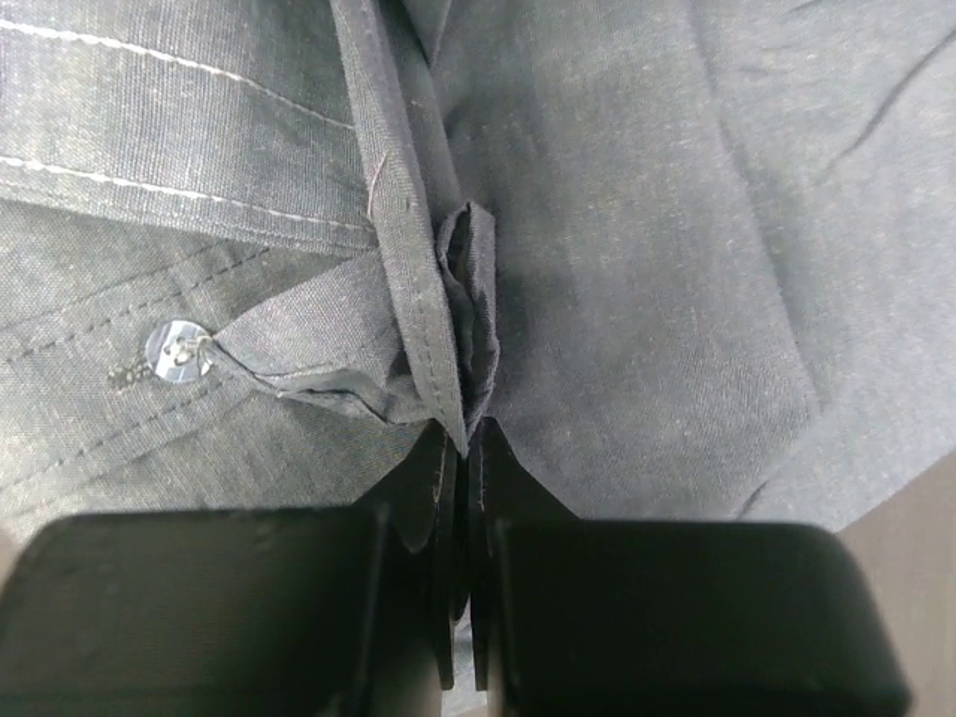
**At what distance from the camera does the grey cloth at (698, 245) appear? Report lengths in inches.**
5.7 inches from the camera.

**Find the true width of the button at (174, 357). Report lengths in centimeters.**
Somewhere near 1.2 centimeters.

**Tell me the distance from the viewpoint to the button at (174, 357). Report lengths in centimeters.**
12.9 centimeters from the camera.

